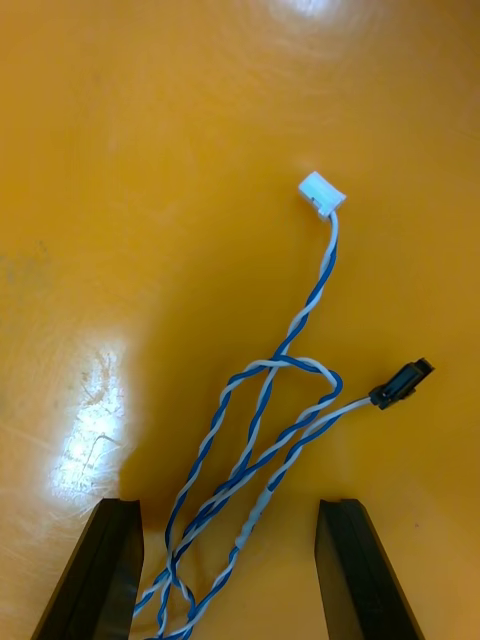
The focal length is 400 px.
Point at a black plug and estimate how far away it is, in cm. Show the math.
Pixel: (407, 378)
Endpoints: (374, 404), (429, 364)
Size in pixels = √((429 − 374)² + (404 − 364)²) = 68 px
True size ≈ 1.4 cm
Depth = focal length × true size / size in pixels = 400 × 1.4 / 68 = 8.2 cm
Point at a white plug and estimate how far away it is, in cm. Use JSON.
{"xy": [325, 198], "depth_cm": 7.8}
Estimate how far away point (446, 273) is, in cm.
8.4
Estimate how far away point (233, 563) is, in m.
0.108
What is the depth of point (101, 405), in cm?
9.9
